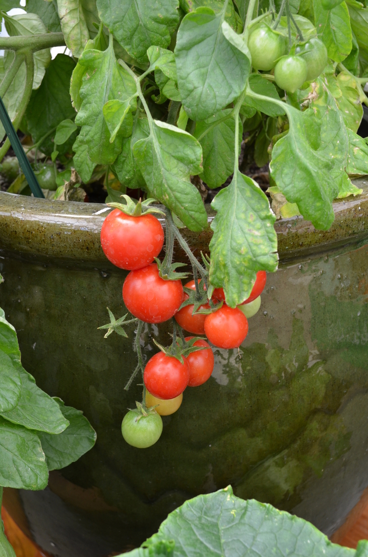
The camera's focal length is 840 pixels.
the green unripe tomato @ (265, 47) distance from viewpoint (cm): 44
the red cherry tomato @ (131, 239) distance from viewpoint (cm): 43
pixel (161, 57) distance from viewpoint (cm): 46
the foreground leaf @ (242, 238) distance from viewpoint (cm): 43
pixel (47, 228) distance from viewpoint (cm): 50
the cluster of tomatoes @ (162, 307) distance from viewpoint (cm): 44
